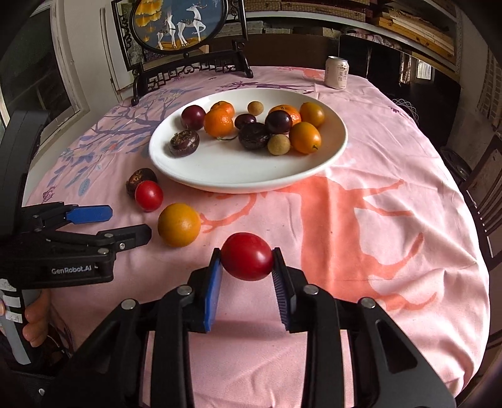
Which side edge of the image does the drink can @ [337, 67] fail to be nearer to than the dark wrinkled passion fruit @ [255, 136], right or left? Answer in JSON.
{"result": "left"}
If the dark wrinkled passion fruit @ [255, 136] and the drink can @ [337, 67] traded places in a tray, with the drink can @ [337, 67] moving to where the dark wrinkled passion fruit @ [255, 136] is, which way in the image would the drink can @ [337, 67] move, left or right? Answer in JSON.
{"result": "left"}
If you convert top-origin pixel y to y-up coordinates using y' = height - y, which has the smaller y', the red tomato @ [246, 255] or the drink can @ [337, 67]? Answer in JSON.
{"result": "the red tomato"}
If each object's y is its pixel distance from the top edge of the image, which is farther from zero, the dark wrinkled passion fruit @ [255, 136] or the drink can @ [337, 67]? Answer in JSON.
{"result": "the dark wrinkled passion fruit"}
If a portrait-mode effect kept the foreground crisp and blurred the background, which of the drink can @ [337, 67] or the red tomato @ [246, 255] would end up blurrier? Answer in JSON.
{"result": "the drink can"}
